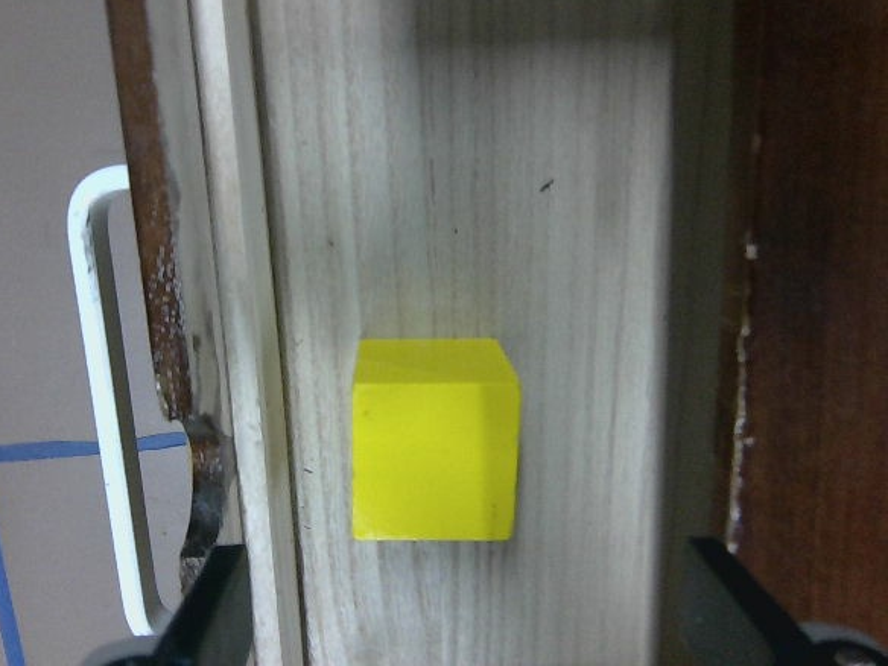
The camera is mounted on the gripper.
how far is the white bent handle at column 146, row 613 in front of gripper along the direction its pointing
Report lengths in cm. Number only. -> 7.0
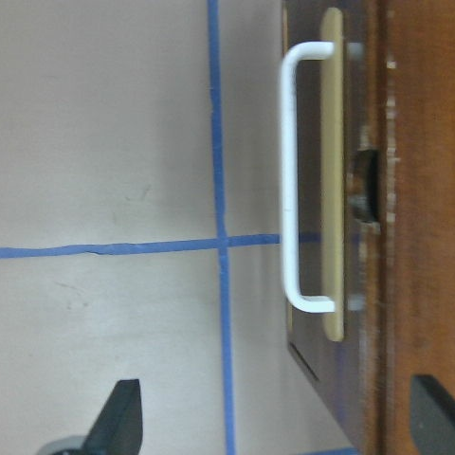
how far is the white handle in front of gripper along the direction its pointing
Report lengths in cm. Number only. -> 12.4
